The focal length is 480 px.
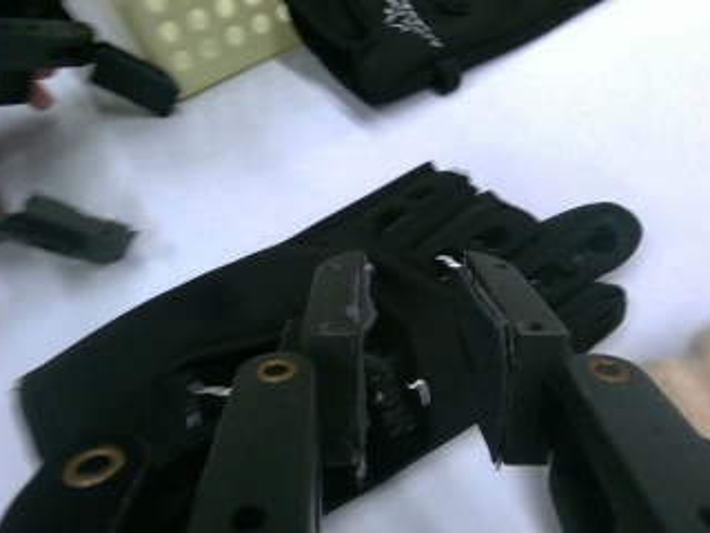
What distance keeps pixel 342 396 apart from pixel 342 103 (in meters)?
0.201

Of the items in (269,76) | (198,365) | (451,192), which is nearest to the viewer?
(198,365)

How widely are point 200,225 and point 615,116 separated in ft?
0.656

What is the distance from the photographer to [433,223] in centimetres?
19.4

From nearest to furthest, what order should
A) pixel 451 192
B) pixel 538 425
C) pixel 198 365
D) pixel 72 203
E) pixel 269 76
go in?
pixel 538 425 < pixel 198 365 < pixel 451 192 < pixel 72 203 < pixel 269 76

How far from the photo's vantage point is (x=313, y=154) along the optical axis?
233 millimetres

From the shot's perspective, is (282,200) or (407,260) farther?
(282,200)

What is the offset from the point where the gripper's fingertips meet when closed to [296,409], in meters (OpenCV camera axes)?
(-0.021, 0.012, -0.048)

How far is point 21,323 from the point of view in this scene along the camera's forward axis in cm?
20.1

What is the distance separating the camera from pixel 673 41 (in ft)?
0.811

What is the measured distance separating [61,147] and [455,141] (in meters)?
0.203

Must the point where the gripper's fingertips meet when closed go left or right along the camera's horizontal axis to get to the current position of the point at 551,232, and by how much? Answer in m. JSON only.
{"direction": "right", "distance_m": 0.065}

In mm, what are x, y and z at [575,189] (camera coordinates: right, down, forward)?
(96, -33, 205)

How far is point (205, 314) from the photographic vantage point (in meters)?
0.174

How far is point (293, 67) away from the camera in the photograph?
26.9 cm

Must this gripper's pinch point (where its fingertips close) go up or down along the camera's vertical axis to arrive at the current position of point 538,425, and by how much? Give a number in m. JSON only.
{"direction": "down", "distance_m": 0.019}

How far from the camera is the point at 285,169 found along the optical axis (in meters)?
0.229

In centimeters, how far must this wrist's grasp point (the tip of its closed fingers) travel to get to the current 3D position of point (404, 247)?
7.9

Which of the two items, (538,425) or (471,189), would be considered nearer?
(538,425)

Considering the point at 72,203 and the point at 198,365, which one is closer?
the point at 198,365

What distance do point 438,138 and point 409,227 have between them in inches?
2.35

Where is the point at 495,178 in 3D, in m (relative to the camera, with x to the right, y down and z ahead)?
(0.063, -0.039, 0.213)

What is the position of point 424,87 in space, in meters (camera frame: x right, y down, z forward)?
(0.036, -0.092, 0.247)

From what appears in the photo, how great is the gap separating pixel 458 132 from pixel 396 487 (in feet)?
0.524

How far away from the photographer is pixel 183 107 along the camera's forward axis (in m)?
0.262

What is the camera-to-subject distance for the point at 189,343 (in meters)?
0.169

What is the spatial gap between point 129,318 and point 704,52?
0.299 metres
